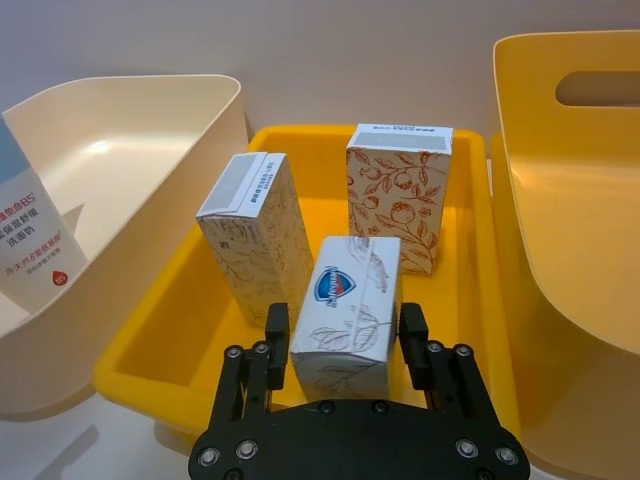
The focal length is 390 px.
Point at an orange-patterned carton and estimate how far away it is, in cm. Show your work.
Location: (398, 195)
Edges: (347, 188), (443, 202)
Size in the image = √((443 - 347)² + (202 - 188)²) = 97 px
Real size ≈ 6.0 cm
Depth = focal length × real size / size in the image = 390 × 6.0 / 97 = 24.1 cm
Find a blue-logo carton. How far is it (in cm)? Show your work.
Location: (350, 306)
Edges: (299, 316), (395, 321)
Size in the image = √((395 - 299)² + (321 - 316)²) = 96 px
Real size ≈ 3.7 cm
Depth = focal length × real size / size in the image = 390 × 3.7 / 96 = 15.0 cm
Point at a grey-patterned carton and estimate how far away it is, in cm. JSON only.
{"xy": [255, 235], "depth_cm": 20.2}
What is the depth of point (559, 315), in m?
0.122
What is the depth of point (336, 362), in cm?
14.3
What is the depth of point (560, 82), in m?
0.331
